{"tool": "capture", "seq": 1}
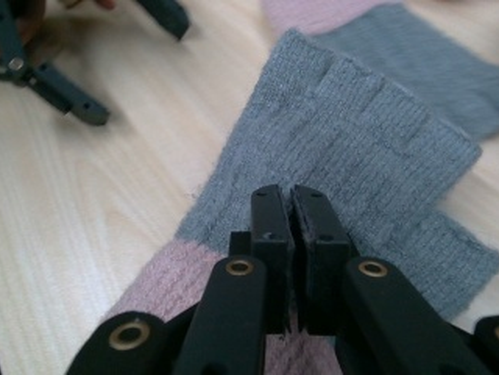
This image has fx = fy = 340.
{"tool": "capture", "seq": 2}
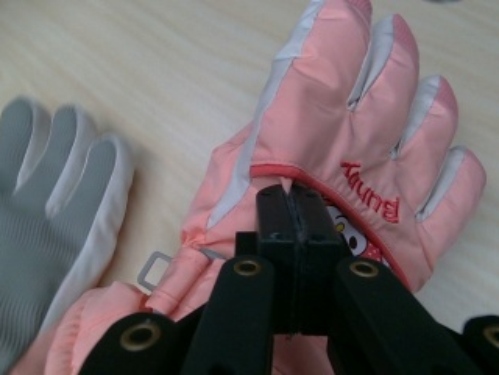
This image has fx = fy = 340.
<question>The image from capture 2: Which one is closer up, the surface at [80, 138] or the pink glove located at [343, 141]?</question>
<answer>the pink glove located at [343, 141]</answer>
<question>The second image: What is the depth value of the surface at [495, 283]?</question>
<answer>roughly 6.2 in</answer>
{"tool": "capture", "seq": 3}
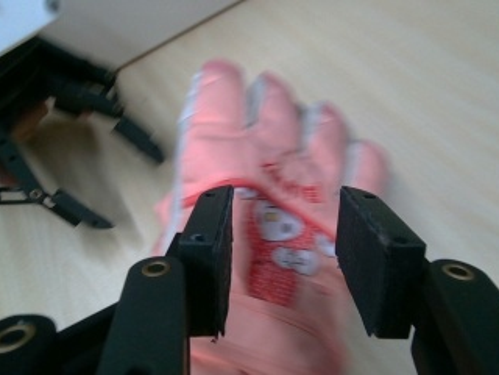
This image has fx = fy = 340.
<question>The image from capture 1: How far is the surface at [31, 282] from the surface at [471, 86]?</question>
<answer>roughly 9.5 in</answer>
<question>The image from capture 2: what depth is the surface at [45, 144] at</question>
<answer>roughly 7.6 in</answer>
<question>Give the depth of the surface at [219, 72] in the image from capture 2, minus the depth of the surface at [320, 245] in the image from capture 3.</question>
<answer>2.4 in</answer>
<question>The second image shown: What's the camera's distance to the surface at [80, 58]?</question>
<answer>roughly 9.9 in</answer>
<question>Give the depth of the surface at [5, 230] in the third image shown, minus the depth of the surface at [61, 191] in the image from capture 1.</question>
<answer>2.6 in</answer>
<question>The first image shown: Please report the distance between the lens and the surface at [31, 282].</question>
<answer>roughly 6.4 in</answer>
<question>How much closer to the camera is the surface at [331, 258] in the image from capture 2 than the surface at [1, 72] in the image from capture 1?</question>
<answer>3.7 in</answer>
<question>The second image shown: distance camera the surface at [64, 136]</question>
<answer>roughly 7.5 in</answer>
